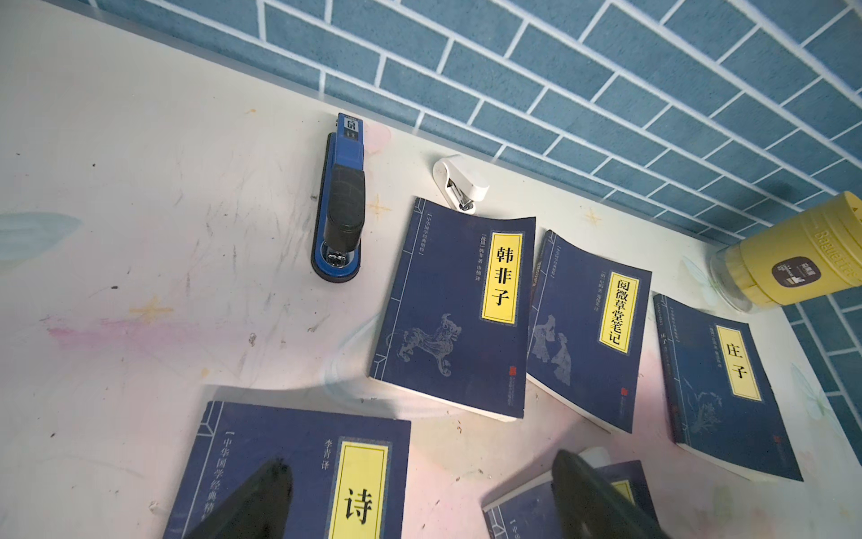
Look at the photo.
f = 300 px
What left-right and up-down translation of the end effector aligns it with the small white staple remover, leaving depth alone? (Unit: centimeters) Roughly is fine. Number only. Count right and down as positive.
4, -4

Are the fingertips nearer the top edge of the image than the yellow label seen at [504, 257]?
no

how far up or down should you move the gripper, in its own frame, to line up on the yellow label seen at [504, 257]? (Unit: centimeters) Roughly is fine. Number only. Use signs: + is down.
2

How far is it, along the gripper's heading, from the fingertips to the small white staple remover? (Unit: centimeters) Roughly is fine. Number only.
26

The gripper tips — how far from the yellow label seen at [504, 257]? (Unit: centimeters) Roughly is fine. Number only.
23

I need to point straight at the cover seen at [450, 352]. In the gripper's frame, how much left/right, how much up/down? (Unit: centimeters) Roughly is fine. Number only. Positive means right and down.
2, 8

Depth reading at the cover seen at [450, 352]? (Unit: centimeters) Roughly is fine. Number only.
26

